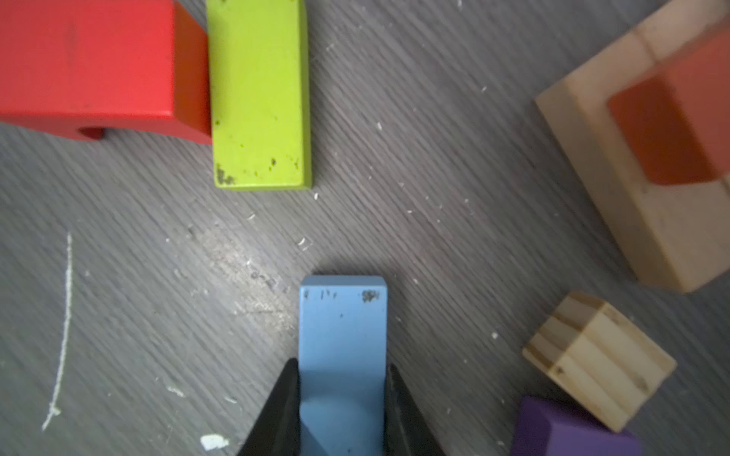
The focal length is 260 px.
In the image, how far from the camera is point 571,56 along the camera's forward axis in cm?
9.1

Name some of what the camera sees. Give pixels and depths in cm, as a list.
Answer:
- blue block (342, 336): 7.9 cm
- tan cube (596, 363): 8.2 cm
- counter (394, 158): 9.6 cm

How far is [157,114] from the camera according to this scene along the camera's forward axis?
0.070 m

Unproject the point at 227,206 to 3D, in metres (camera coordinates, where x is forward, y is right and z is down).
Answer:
(0.099, -0.048, -0.008)

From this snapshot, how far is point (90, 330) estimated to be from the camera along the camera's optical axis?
0.342ft

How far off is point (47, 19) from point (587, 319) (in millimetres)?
180

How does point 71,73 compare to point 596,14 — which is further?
point 596,14

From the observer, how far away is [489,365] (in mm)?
98

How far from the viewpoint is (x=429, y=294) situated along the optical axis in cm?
9.8

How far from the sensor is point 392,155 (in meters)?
0.096

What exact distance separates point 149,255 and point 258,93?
0.242 ft

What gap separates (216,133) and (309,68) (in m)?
0.041

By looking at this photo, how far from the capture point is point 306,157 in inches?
3.43

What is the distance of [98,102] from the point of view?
0.070 meters

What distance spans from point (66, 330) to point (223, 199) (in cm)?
8.4

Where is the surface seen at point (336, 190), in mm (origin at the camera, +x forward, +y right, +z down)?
(97, -5, -14)
